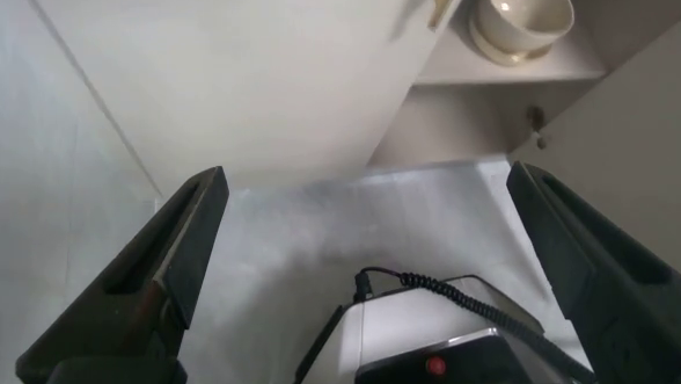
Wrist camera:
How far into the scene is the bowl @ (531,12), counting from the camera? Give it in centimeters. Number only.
62.3
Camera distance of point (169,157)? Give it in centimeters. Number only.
55.4
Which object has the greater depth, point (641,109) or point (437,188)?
point (437,188)
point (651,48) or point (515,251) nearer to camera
point (651,48)
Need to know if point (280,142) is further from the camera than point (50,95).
yes
